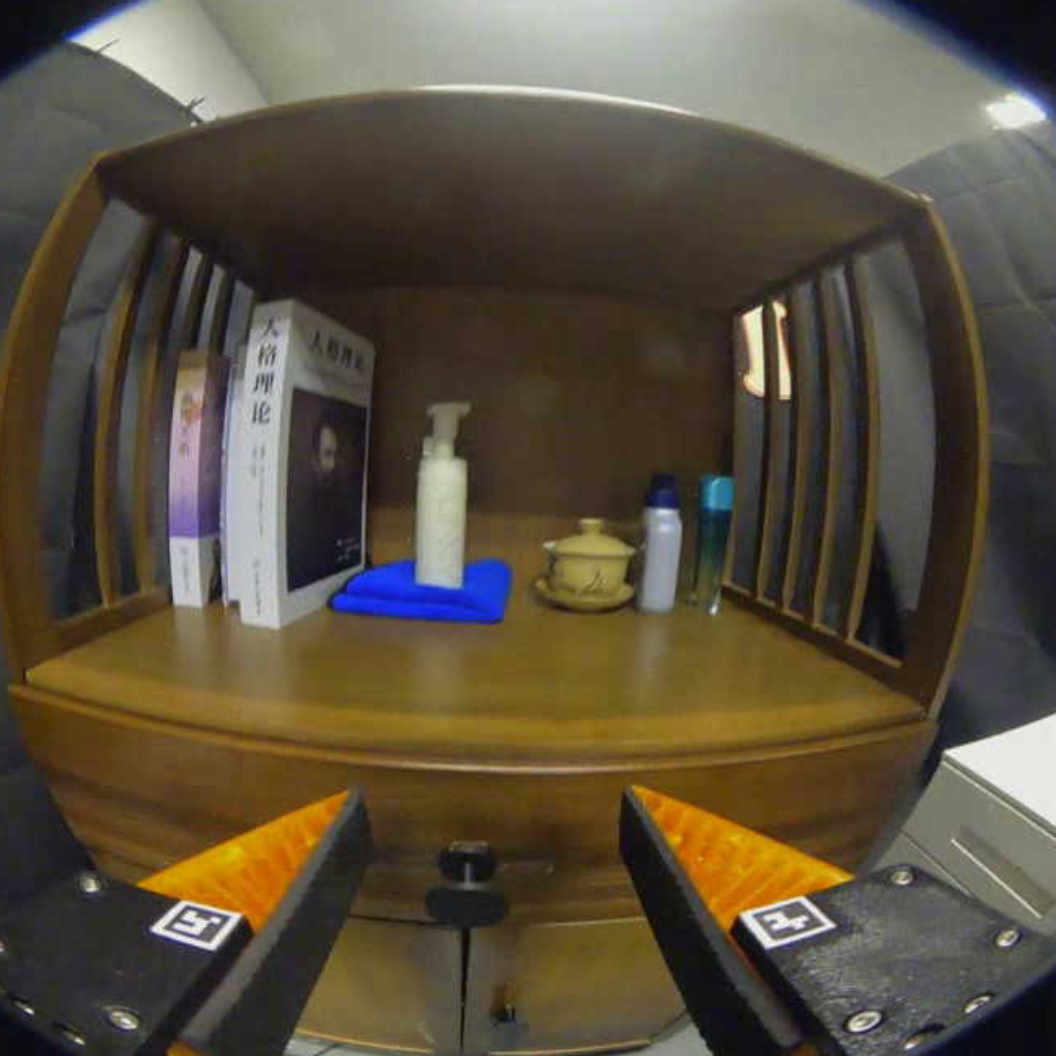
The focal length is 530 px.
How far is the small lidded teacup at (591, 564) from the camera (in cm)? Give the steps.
Physical size ≈ 7.0 cm
Opposite edges: (548, 564), (629, 564)
Size in pixels = 629 − 548 = 81 px
Depth = focal length × physical size / size in pixels = 530 × 7.0 / 81 = 45.8 cm
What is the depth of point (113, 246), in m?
0.574
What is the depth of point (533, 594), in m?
0.512
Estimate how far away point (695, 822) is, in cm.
11.8
